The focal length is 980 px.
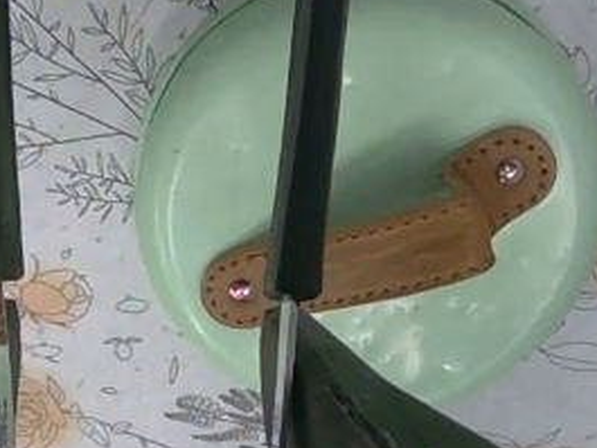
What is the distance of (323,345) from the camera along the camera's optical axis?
4.74 inches

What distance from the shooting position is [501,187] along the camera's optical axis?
21.6 cm

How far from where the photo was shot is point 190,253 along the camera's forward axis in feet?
0.735

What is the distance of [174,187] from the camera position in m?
0.219

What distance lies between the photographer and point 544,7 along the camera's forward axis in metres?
0.229

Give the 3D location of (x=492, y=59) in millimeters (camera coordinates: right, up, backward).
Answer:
(39, 34, -210)

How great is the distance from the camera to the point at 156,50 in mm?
229

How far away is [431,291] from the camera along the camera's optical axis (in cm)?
23.0

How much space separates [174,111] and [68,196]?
43 mm

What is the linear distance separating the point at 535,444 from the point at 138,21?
6.09 inches

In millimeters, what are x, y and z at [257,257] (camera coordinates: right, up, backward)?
(-10, -7, -220)

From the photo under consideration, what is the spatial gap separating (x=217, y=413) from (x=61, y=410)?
4.3 centimetres

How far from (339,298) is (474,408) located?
7.2 centimetres

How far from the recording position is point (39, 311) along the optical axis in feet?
0.836

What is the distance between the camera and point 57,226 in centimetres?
24.5

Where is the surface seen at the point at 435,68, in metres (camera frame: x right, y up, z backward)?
(0.028, 0.033, -0.210)

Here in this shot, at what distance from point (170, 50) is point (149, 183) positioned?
1.29 inches

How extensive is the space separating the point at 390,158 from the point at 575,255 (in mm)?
47
